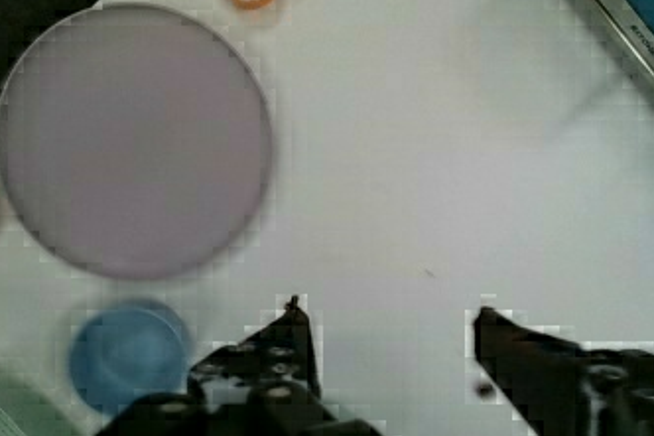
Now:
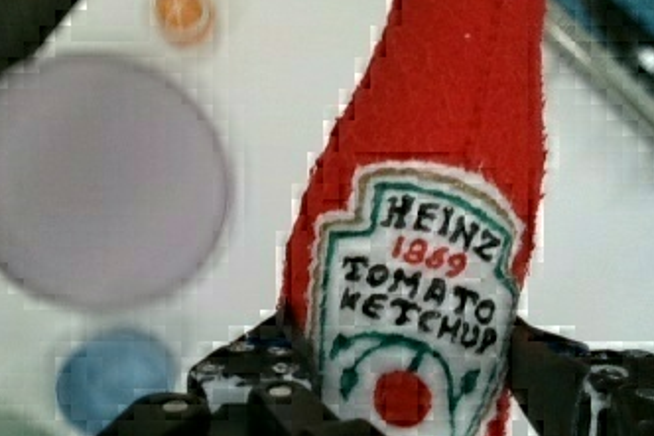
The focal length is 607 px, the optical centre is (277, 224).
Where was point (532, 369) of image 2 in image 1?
on the gripper
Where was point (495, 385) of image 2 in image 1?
moved
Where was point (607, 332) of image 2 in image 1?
hidden
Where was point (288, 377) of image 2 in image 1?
on the gripper
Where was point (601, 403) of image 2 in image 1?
on the gripper
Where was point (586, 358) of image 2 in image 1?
on the gripper
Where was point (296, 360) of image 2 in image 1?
on the gripper
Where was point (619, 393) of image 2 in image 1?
on the gripper
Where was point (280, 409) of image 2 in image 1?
on the gripper
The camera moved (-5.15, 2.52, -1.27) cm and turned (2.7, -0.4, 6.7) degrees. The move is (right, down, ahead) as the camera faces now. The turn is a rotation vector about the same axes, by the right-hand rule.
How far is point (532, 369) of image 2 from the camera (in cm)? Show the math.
In image 1: it moves with the camera, so can't triangulate
Depth by eye ≈ 14.2 cm
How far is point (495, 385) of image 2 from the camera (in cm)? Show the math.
In image 1: it moved, so can't triangulate
Depth by eye ≈ 14.4 cm
